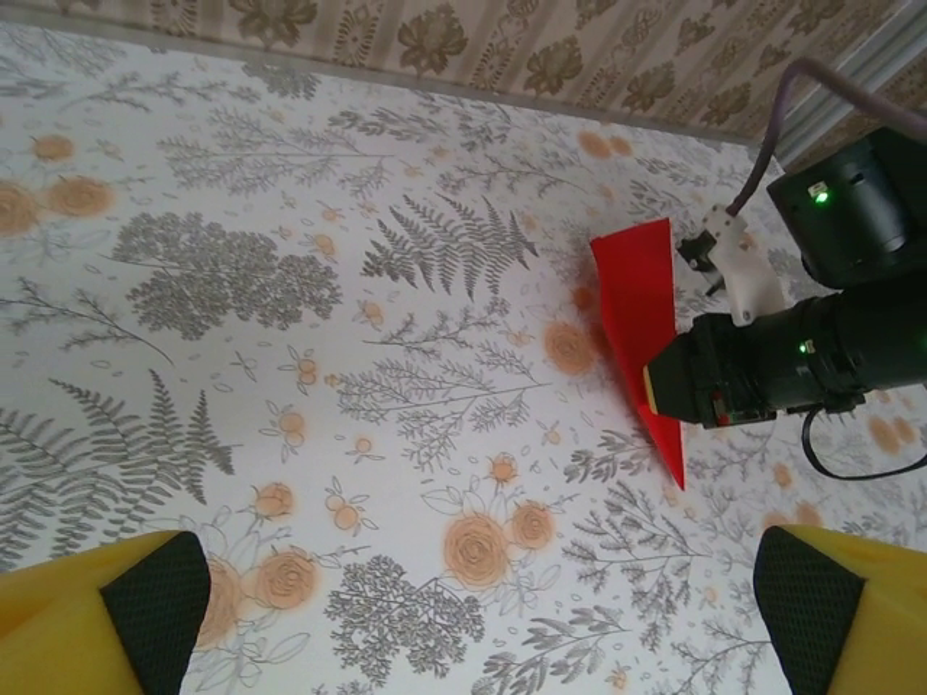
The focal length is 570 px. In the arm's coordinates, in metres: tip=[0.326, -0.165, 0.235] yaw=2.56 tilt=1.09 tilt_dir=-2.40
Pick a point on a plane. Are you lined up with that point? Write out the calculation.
Plane: pixel (638, 312)
Spot straight below the gripper: (282, 658)
Error right in the image ~ 0.219 m
Error up in the image ~ 0.236 m
Image right, in the arm's axes = (cos(yaw), sin(yaw)) = (cos(2.56), sin(2.56)) = (-0.836, 0.549)
Image up, in the arm's axes = (-sin(yaw), cos(yaw)) = (-0.549, -0.836)
Move = error right * image right + error up * image up = 0.219 * (-0.836, 0.549) + 0.236 * (-0.549, -0.836) = (-0.313, -0.077) m
New position = tip + move = (0.326, -0.165) + (-0.313, -0.077) = (0.013, -0.242) m
Distance to move = sqrt((-0.313)**2 + (-0.077)**2) = 0.322 m
Lined up (within 0.02 m)? 0.322 >= 0.02, so no
